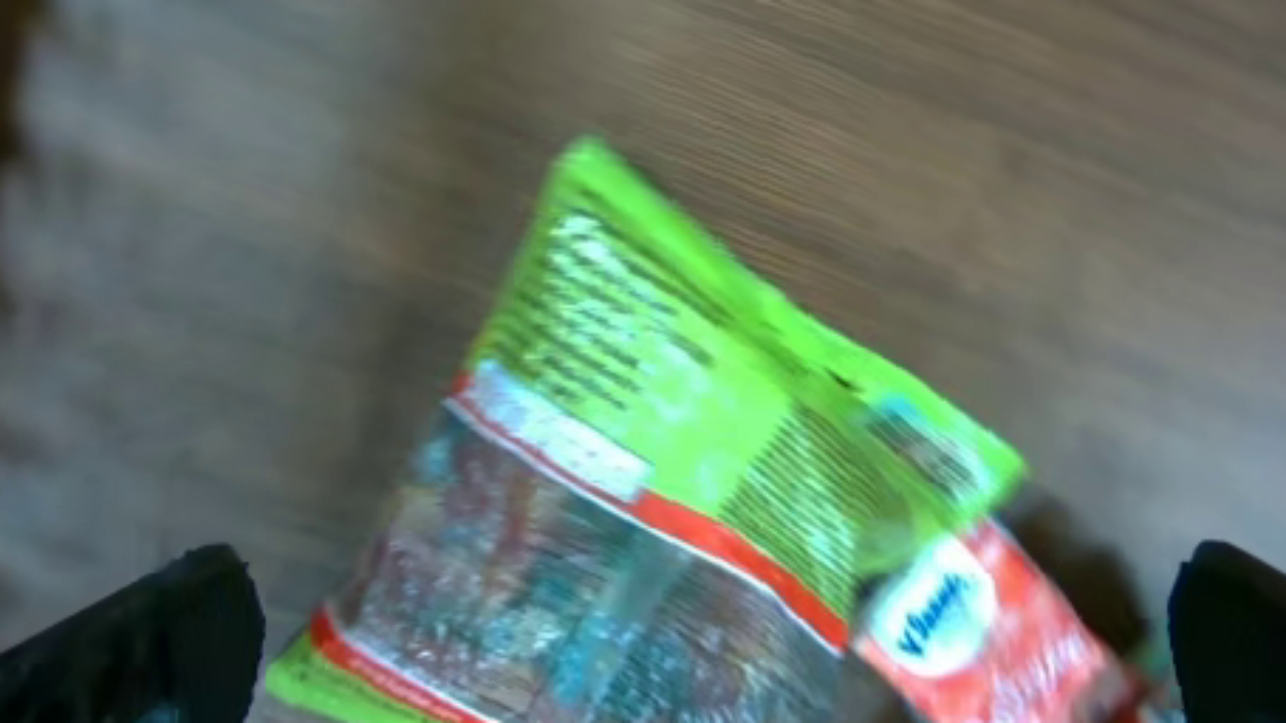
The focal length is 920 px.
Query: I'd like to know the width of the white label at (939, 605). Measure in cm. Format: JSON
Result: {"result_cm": 3.4}
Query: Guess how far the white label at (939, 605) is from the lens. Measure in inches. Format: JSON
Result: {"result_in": 9.5}
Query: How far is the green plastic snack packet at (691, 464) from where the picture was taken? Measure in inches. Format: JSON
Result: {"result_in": 8.6}
